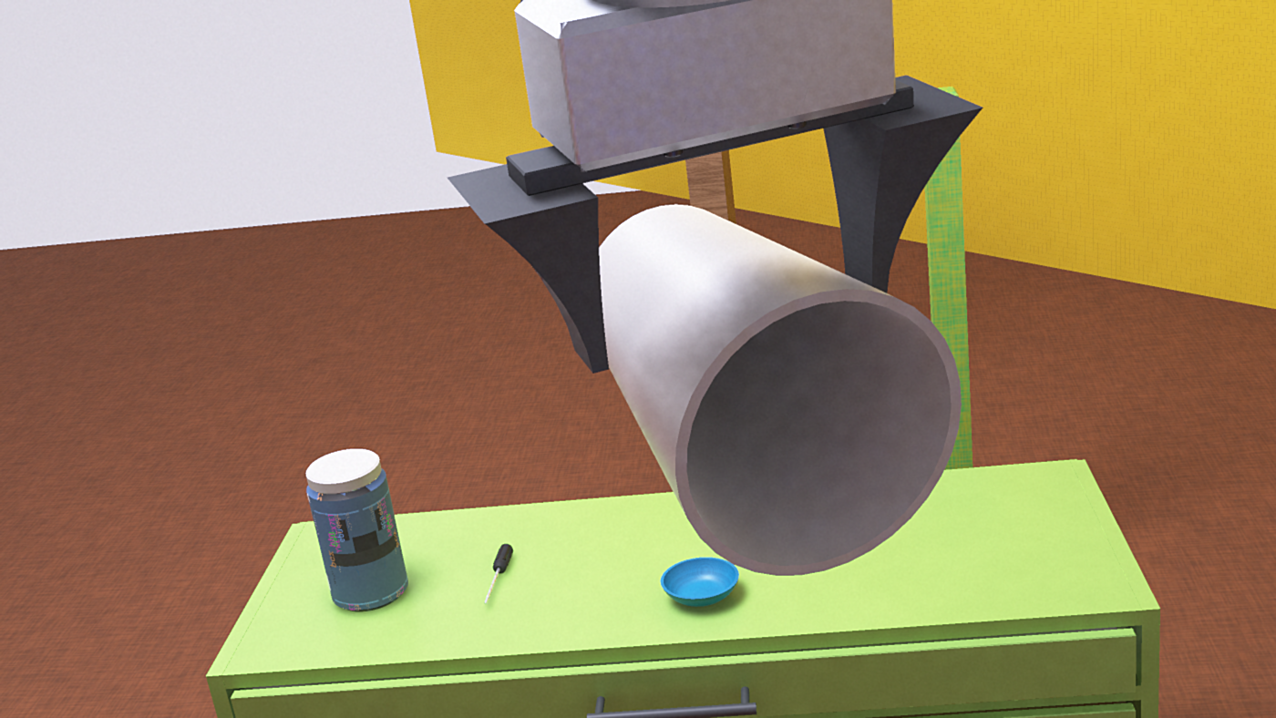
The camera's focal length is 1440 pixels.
Operator: What's the 3D distance the cup at column 787, row 403 to the spot at column 618, row 45 in inches? No need to be exact. Format: JSON
Robot: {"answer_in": 5}
Operator: How much is the distance from the spot at column 757, row 325 to the spot at column 975, row 130 in inches? No need to be exact. Format: JSON
Robot: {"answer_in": 127}
Operator: Determine whether the cup at column 787, row 403 is located at a distance greater than 40 inches from the camera. Format: JSON
Robot: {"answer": false}
